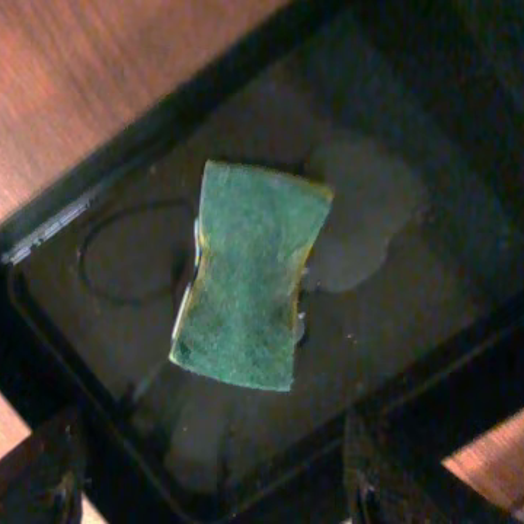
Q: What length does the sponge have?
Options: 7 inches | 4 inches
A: 4 inches
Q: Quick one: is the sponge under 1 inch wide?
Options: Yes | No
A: No
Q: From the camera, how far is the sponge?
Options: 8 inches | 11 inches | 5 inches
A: 8 inches
